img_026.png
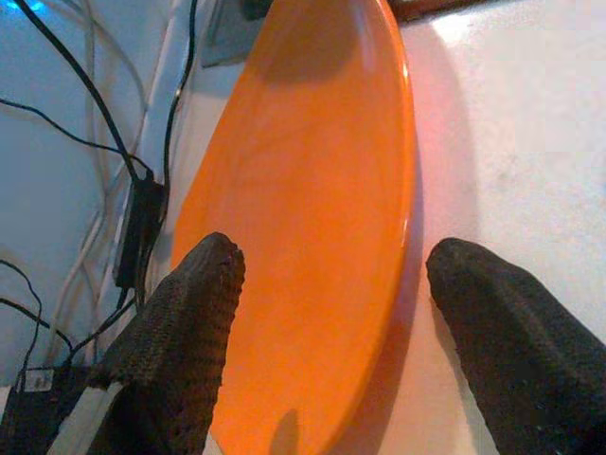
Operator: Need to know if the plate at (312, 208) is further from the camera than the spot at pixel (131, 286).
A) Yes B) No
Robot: B)
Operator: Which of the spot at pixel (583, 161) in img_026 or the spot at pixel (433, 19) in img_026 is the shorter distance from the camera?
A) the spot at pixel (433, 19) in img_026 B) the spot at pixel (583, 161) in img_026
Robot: B)
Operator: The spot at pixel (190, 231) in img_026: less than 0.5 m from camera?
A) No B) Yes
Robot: B)
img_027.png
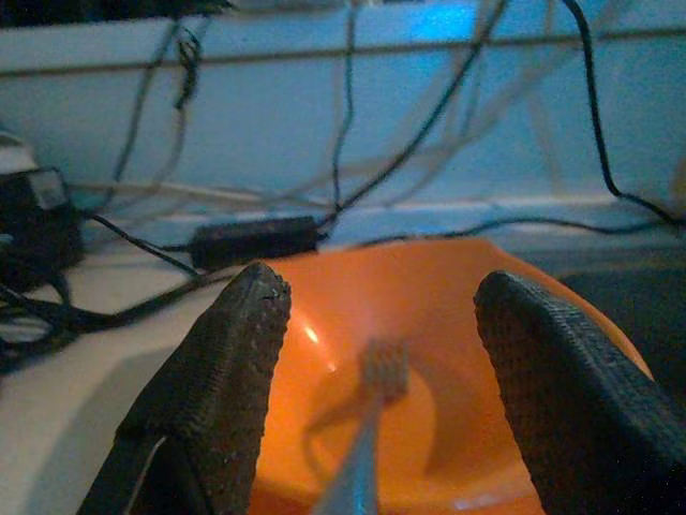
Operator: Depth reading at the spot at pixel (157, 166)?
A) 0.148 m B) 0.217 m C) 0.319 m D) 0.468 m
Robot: D)
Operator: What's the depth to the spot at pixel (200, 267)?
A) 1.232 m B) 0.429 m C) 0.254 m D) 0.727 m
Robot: B)
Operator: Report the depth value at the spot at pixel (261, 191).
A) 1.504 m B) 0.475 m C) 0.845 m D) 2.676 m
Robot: B)
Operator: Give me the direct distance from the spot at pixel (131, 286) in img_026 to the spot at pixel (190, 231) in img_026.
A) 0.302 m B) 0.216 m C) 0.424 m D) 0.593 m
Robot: B)
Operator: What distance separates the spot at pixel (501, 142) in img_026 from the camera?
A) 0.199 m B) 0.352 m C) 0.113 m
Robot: C)
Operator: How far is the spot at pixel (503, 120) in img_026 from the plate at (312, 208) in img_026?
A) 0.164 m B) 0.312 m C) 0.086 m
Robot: C)
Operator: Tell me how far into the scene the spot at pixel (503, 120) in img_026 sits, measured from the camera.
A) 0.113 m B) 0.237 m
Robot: A)
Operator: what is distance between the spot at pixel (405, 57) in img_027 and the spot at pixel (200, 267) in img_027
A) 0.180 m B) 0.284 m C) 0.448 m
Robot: B)
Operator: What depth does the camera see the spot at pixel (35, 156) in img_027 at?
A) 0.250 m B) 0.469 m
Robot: B)
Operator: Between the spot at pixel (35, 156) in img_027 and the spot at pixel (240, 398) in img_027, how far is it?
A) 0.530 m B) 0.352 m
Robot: A)
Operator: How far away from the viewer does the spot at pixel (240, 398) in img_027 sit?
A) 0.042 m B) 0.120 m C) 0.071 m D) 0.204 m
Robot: C)
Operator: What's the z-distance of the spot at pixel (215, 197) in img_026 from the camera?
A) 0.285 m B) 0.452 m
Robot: A)
